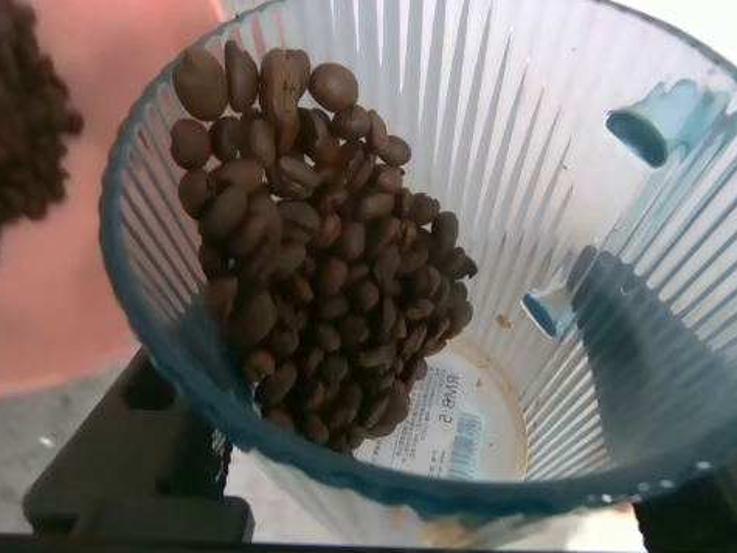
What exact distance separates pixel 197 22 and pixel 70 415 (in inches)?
6.12

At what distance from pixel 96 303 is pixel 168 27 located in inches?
3.78

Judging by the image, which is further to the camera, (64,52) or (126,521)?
(64,52)

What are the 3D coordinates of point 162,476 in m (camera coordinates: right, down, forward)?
(-0.028, 0.028, 0.069)

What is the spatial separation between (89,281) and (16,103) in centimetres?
6.3

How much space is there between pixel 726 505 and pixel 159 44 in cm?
19.8

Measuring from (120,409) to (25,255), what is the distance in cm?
11.9

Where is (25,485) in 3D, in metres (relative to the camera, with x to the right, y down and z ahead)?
(-0.127, 0.078, 0.186)

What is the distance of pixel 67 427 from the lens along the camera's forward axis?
19.8cm

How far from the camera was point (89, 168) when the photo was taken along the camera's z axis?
0.18 meters

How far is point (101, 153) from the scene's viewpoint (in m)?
0.18

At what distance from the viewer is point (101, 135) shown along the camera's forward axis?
0.18m

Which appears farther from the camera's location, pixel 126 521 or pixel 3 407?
pixel 3 407

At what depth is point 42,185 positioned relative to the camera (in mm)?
173

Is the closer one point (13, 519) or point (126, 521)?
point (126, 521)

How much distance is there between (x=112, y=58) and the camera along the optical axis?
17.7 centimetres

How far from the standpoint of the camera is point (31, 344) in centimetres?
14.0

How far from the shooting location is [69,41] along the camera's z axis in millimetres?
173

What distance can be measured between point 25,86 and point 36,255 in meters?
0.06

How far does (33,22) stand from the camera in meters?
0.17

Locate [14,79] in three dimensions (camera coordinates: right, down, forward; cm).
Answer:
(-11.5, -6.4, 16.4)
